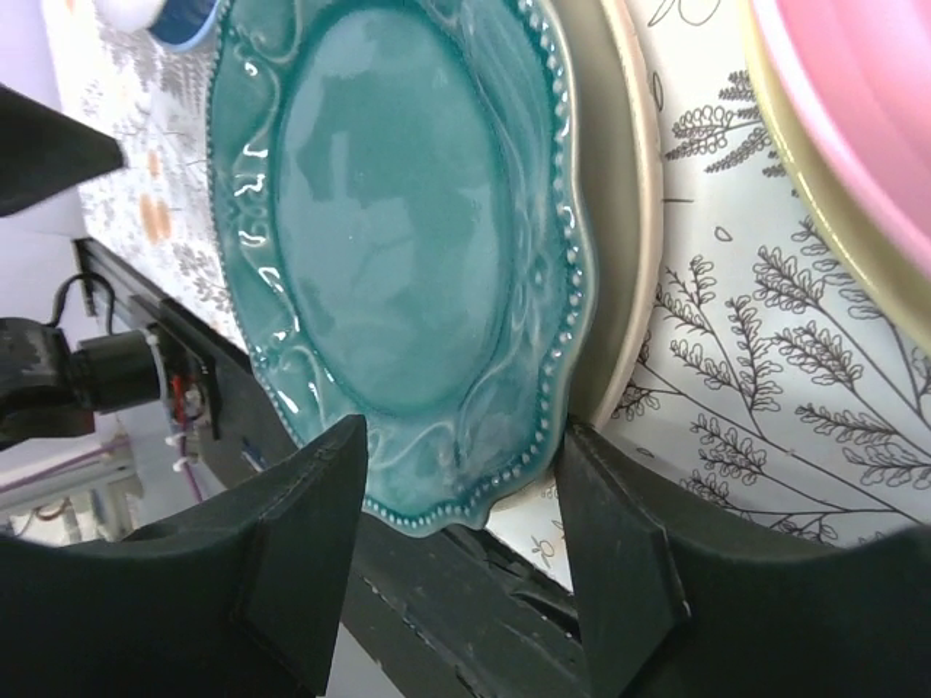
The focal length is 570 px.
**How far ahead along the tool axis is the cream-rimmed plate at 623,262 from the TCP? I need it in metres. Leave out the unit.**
0.020

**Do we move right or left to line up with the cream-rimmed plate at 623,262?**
right

